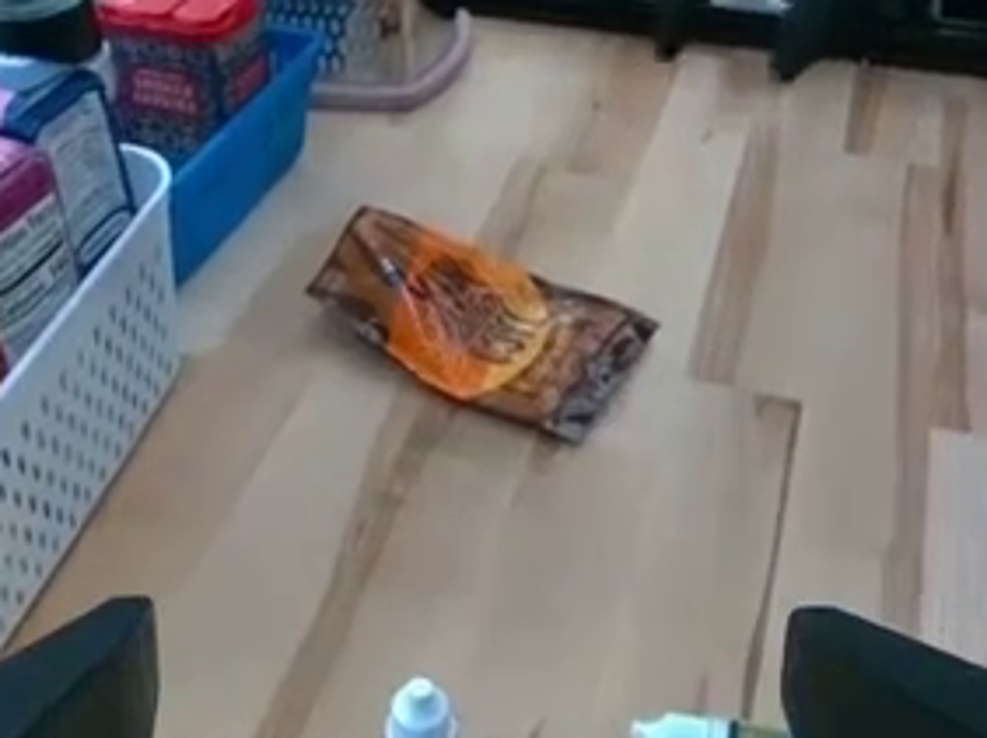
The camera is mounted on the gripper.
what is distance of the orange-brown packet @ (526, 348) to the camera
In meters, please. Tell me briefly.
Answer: The orange-brown packet @ (526, 348) lies at roughly 0.428 meters from the camera.
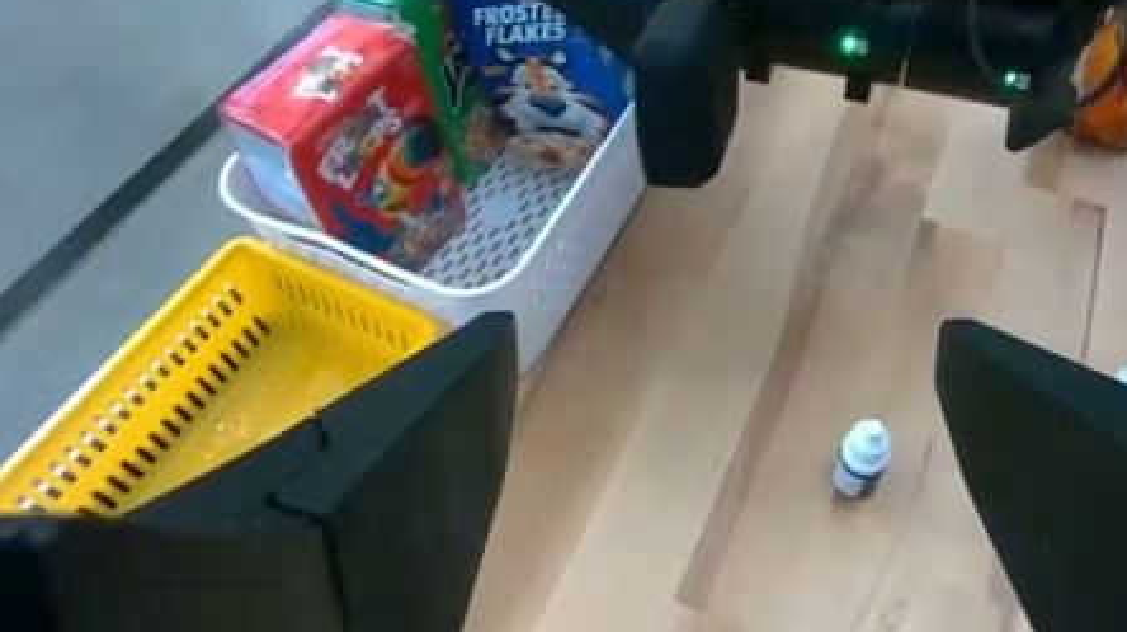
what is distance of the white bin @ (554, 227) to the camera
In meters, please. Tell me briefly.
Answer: The white bin @ (554, 227) lies at roughly 0.327 meters from the camera.
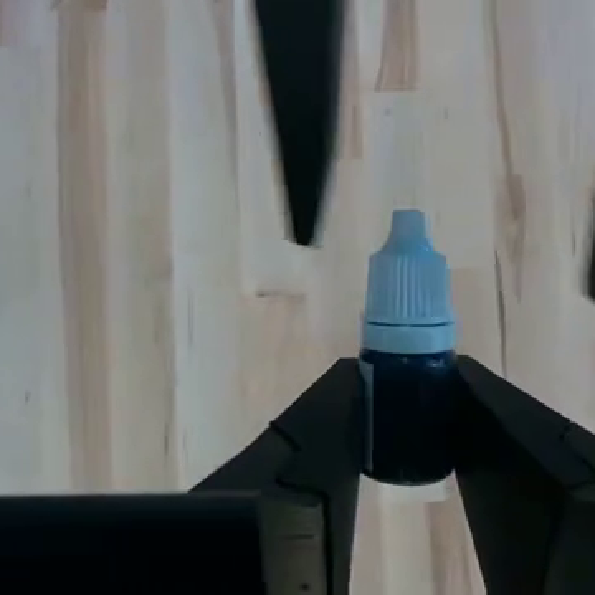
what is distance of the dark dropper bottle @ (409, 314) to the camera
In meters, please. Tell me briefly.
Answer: The dark dropper bottle @ (409, 314) lies at roughly 0.093 meters from the camera.
